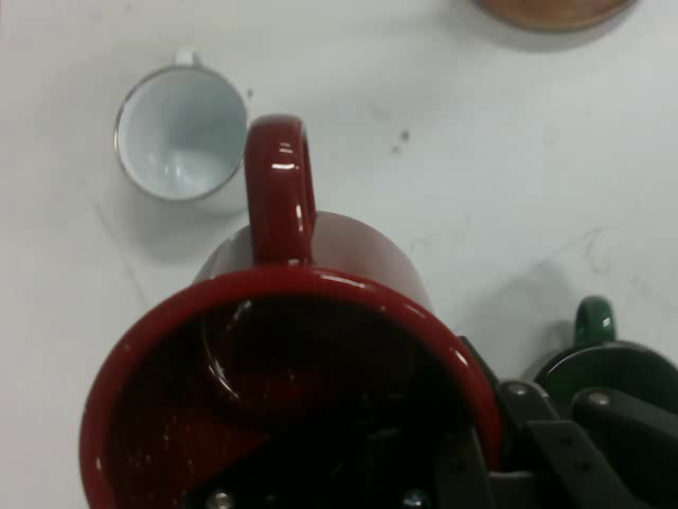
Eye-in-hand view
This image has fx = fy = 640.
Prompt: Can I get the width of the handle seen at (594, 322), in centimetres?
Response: I'd estimate 2.3 centimetres.

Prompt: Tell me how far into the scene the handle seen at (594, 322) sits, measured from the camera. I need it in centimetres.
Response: The depth is 36.5 centimetres.

